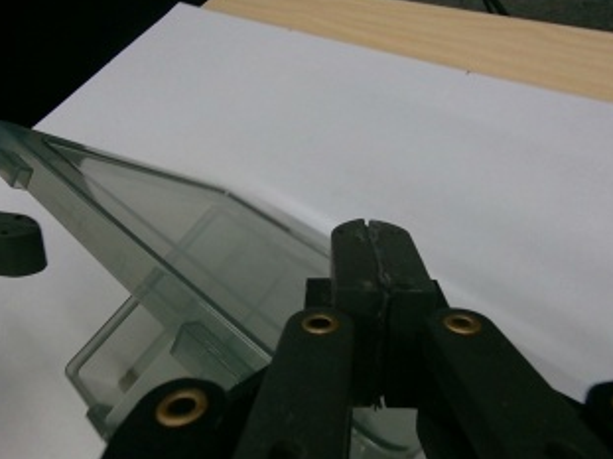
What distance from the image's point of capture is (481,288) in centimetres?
23.6

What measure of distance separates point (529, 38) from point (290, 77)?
0.691 feet

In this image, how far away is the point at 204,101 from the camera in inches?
16.51

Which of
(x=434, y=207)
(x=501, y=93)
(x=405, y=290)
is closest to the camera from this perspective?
(x=405, y=290)

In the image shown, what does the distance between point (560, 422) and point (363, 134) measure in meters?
0.297

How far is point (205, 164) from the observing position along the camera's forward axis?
370mm

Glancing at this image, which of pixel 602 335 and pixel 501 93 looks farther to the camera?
pixel 501 93

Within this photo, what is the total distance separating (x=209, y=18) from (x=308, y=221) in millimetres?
332

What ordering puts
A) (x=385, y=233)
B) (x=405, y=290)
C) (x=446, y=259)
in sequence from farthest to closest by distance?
1. (x=446, y=259)
2. (x=385, y=233)
3. (x=405, y=290)

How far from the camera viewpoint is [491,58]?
1.172 feet

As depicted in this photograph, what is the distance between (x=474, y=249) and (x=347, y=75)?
0.200 metres

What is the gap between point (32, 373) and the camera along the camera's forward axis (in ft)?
1.023

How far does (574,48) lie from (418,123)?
0.492 ft

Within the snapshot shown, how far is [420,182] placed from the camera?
11.34 inches

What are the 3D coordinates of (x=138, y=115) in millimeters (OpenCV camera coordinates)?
(-169, -116, 443)

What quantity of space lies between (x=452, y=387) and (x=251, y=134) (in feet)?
1.103

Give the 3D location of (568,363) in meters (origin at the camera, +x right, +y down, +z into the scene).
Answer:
(0.129, 0.066, 0.203)

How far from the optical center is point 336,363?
0.061m

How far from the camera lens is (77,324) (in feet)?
1.057

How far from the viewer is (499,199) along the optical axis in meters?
0.261

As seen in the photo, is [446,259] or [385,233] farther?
[446,259]

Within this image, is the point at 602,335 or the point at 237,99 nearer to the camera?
the point at 602,335

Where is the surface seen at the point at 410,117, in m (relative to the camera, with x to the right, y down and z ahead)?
(0.080, -0.086, 0.323)
